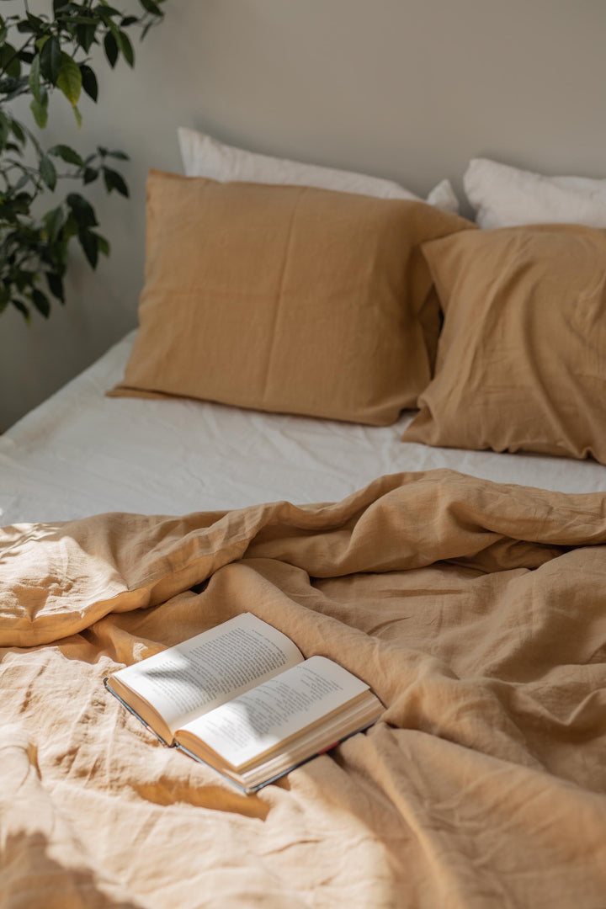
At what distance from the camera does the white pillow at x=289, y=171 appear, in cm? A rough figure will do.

268 centimeters

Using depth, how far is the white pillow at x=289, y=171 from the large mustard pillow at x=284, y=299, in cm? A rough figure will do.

38 centimeters

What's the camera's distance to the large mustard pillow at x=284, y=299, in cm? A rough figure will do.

244 centimeters

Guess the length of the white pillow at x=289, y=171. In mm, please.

587 millimeters

